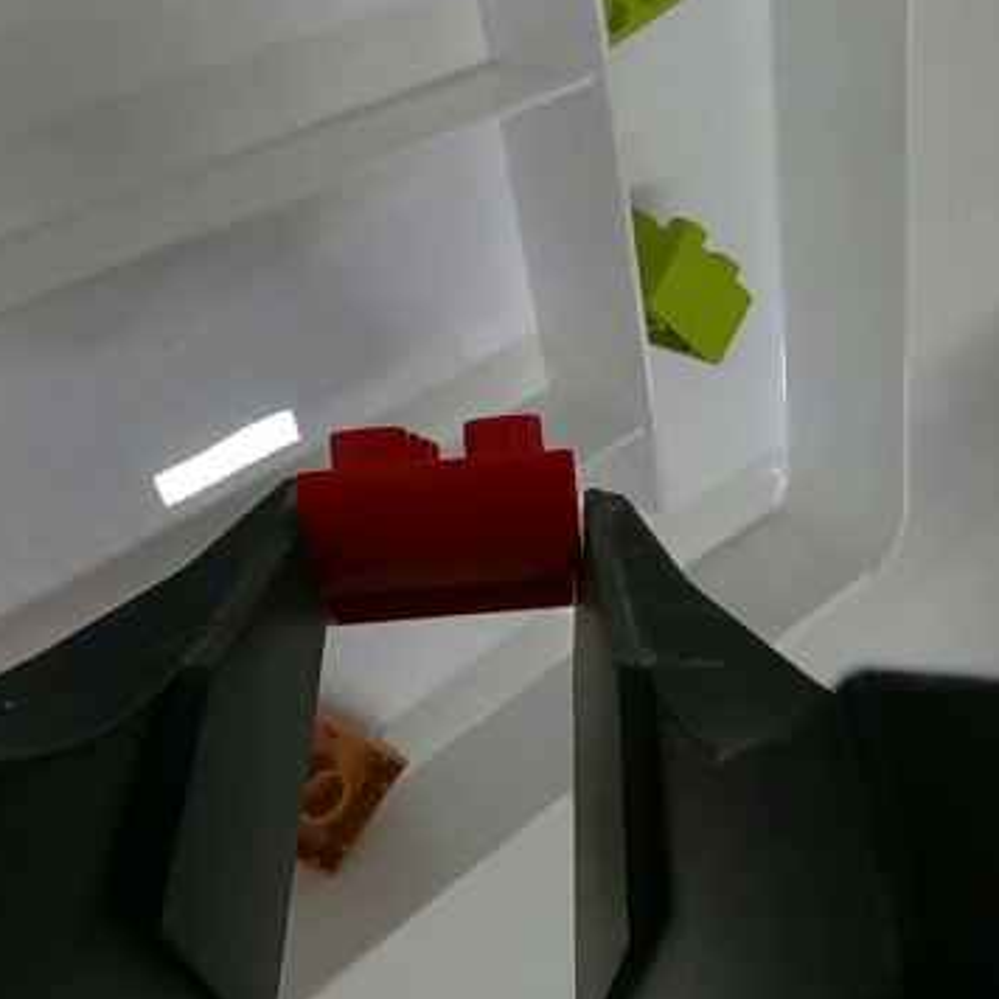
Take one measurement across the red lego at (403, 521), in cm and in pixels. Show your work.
Actual size ≈ 3.2 cm
Edges: (303, 529), (577, 508)
Apparent size = √((577 - 303)² + (529 - 508)²) = 275 px
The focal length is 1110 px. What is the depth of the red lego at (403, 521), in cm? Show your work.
Depth = focal length · actual size / apparent size = 1110 · 3.2 / 275 = 12.9 cm
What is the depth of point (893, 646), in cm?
43.7
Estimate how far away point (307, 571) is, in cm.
13.1
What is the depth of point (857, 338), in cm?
31.0
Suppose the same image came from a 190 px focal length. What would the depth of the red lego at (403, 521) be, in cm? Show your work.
Depth = focal length · actual size / apparent size = 190 · 3.2 / 275 = 2.2 cm
